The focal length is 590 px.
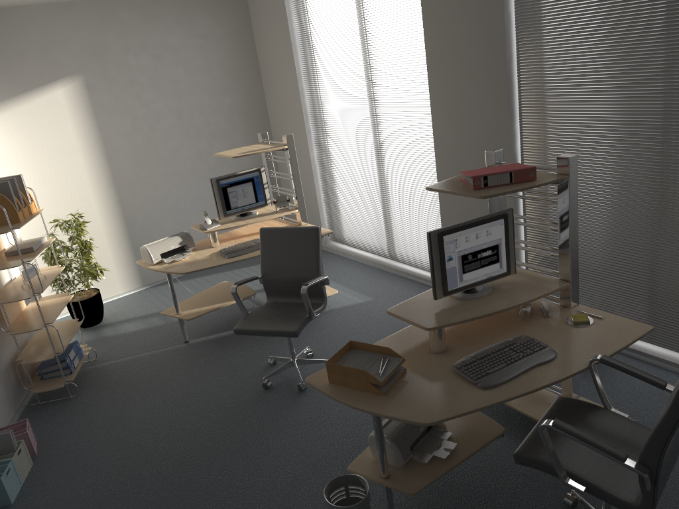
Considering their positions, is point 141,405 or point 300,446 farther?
point 141,405

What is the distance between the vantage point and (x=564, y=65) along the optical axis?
12.4 ft

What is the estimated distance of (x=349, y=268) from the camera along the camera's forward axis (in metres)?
6.25

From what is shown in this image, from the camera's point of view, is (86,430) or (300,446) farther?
(86,430)

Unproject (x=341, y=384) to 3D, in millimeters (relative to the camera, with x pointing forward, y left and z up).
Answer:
(2803, -11, -621)

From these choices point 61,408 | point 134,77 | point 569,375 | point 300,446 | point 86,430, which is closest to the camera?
point 569,375

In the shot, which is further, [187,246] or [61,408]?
[187,246]

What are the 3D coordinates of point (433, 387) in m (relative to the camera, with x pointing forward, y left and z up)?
(2.68, -0.43, -0.61)

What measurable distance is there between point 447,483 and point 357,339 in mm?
1771

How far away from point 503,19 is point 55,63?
13.8 ft

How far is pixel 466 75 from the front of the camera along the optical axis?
438 cm

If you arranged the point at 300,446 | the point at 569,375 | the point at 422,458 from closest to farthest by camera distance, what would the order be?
1. the point at 569,375
2. the point at 422,458
3. the point at 300,446

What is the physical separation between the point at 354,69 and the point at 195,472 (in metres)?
3.96

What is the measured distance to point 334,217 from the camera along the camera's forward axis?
263 inches

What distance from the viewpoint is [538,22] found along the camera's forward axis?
3.85 metres

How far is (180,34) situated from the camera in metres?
6.27

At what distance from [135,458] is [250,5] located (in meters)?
5.00

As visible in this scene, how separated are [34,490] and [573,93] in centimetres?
418

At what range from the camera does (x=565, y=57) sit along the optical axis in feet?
12.3

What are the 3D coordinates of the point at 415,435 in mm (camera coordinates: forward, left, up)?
(2938, -379, -906)

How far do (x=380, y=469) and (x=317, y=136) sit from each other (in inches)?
170

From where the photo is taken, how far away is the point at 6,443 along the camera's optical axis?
3.65 metres

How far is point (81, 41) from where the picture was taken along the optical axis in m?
5.75
